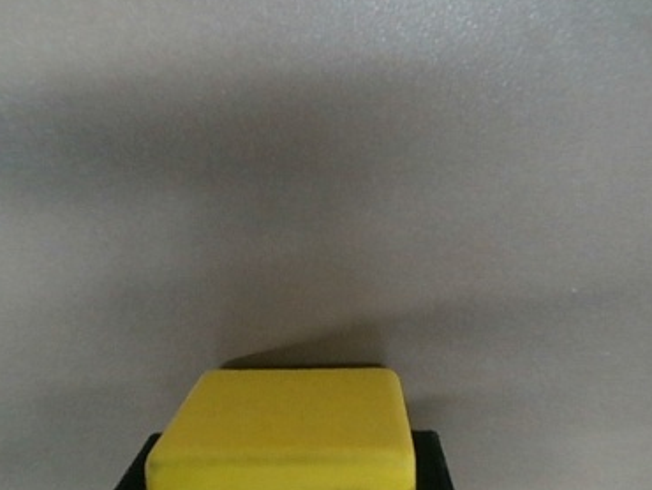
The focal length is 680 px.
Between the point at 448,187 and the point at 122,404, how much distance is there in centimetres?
9.7

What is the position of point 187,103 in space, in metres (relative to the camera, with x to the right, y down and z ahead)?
(-0.031, -0.032, 0.153)

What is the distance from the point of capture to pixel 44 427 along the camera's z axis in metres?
0.175

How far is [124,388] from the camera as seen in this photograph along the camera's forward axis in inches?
6.77

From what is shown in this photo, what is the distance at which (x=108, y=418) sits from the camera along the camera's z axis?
0.174 m

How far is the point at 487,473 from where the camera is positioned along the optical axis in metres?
0.177

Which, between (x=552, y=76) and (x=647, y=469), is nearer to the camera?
(x=552, y=76)

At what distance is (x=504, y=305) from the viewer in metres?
0.165

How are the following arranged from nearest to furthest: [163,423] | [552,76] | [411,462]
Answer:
1. [411,462]
2. [552,76]
3. [163,423]

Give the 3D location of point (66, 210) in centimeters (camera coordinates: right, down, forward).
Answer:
(-6.1, -0.8, 16.0)

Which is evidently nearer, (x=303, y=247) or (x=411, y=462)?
(x=411, y=462)

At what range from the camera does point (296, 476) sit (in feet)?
0.400

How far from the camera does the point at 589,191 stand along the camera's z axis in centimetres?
15.7

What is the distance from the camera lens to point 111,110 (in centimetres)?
15.4

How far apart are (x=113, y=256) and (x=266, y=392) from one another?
1.92 inches

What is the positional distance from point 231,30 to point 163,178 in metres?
0.037

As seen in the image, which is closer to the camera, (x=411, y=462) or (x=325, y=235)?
(x=411, y=462)

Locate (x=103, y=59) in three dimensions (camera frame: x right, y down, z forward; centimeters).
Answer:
(-5.0, -4.2, 15.1)

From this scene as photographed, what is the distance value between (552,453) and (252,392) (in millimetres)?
80

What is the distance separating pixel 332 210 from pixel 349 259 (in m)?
0.013

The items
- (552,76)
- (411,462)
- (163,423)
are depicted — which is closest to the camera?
(411,462)

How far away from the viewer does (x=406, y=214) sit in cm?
15.9

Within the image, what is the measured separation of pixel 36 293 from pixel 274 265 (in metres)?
0.058
